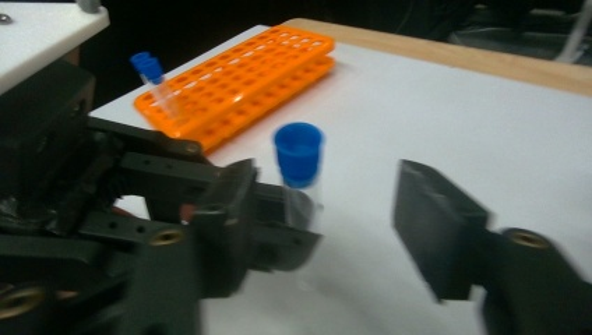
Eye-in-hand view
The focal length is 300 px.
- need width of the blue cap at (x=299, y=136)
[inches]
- Just about 0.6 in.
